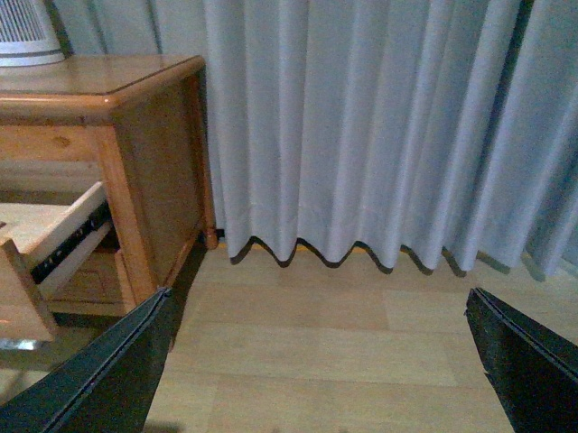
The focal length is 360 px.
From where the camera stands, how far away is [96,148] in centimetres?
48.1

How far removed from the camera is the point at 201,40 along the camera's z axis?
71.0cm

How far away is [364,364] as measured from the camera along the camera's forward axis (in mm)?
707

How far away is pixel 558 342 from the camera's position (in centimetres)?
7.6

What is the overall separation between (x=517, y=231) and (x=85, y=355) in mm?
1021

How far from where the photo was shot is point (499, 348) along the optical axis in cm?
8.7

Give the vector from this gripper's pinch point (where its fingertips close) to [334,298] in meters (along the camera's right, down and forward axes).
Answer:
(0.101, 0.163, 0.763)

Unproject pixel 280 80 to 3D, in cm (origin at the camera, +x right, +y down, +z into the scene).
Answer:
(-1.8, -28.5, 73.0)

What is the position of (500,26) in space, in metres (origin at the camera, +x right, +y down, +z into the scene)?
(0.375, -0.345, 0.631)

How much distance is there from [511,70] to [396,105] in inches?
8.59

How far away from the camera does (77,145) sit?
19.02 inches

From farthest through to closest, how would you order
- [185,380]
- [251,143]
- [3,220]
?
[251,143], [185,380], [3,220]

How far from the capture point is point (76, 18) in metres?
0.739

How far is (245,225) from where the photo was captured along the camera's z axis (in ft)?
3.049

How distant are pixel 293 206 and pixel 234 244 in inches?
7.47

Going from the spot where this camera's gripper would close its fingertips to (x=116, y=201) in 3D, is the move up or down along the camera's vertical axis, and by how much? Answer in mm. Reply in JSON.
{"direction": "up", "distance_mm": 50}

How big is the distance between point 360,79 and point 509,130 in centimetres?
32.2

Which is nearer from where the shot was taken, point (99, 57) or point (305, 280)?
point (99, 57)

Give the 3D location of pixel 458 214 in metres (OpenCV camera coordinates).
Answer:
(0.425, -0.017, 0.901)

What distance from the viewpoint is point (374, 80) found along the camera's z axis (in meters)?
0.729

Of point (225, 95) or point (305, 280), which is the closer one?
point (225, 95)

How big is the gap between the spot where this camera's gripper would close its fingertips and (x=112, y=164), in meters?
0.474

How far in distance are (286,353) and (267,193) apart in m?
0.373

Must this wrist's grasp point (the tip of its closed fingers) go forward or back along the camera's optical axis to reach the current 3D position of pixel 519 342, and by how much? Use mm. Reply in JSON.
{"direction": "back", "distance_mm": 20}

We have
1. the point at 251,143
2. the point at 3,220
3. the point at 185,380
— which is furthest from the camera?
the point at 251,143

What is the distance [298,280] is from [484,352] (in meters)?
0.838

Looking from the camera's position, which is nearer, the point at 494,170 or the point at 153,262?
the point at 153,262
